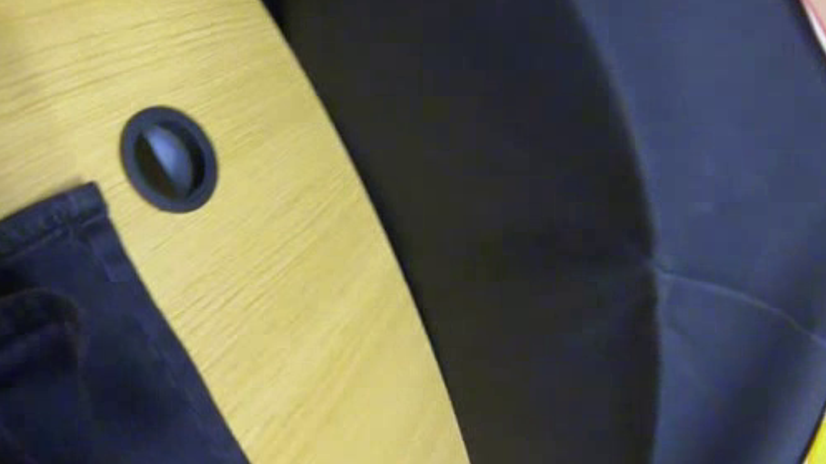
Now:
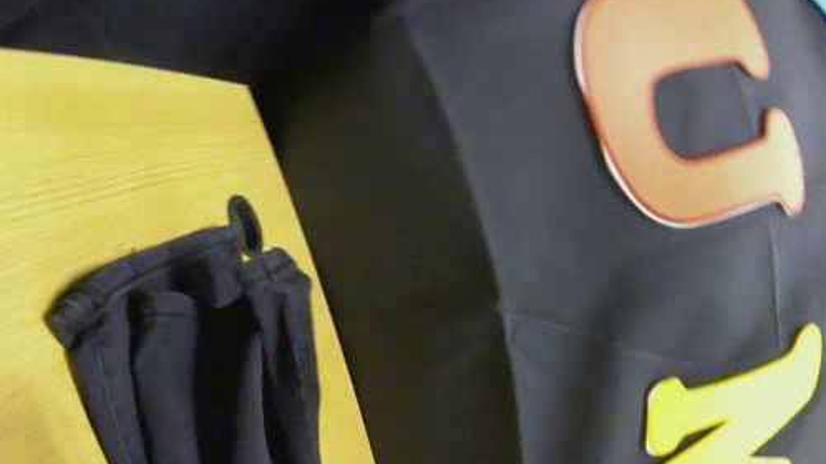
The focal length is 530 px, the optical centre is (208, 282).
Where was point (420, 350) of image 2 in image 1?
[531, 315]
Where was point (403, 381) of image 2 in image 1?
[507, 354]
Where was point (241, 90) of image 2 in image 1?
out of view
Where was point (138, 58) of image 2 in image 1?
out of view
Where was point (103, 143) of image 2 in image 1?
out of view
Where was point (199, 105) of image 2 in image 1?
out of view
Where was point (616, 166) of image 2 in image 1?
out of view
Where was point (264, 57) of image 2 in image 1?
out of view
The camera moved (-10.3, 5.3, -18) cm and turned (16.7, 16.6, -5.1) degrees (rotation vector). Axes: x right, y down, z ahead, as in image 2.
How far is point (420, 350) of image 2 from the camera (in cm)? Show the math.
In image 1: (531, 315)
Lens distortion: too large to triangulate
Depth: about 50.5 cm
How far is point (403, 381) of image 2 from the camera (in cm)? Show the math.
In image 1: (507, 354)
Lens distortion: too large to triangulate
Depth: about 52.4 cm
